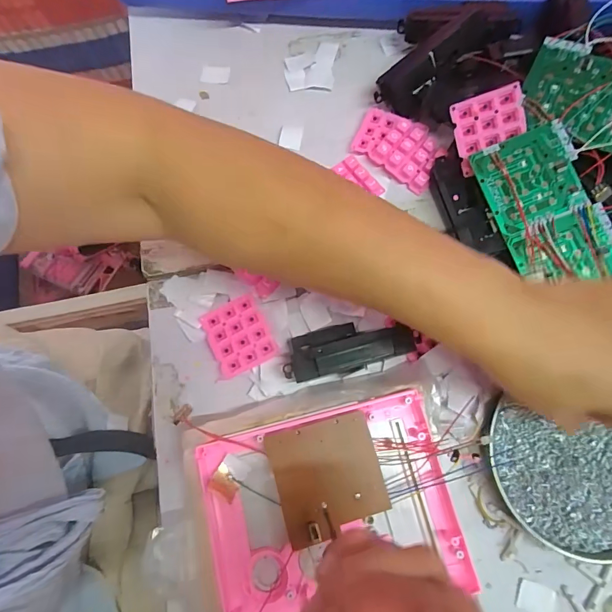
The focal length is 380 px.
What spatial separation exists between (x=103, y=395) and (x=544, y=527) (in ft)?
1.30

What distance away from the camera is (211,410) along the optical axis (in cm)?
31.2

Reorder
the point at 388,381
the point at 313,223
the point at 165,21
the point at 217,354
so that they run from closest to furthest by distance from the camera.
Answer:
the point at 313,223
the point at 388,381
the point at 217,354
the point at 165,21

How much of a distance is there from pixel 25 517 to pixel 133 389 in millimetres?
178

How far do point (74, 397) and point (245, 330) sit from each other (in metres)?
0.19

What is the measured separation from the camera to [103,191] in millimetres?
198

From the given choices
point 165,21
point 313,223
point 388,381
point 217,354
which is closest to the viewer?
point 313,223

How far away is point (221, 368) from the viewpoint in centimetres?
31.8

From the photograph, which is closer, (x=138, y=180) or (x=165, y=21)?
(x=138, y=180)

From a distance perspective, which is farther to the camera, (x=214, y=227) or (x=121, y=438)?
(x=121, y=438)

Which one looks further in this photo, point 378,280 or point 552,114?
point 552,114

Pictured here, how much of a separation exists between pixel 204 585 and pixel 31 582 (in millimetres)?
99

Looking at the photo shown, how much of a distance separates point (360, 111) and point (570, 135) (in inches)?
7.11

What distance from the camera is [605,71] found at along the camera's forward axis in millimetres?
296

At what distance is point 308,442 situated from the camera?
269 mm

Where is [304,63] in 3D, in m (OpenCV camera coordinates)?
(-0.002, -0.248, 0.392)

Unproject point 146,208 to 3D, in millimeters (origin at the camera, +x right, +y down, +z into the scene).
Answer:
(-88, -54, 211)

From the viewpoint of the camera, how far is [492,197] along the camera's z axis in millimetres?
302

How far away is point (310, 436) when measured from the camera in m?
0.27

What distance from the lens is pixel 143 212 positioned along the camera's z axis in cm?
21.0

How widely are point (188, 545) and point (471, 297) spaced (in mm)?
246

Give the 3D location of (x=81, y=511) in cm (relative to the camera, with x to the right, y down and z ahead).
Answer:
(-15.5, 14.2, 26.4)

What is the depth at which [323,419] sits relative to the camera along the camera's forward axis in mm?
274
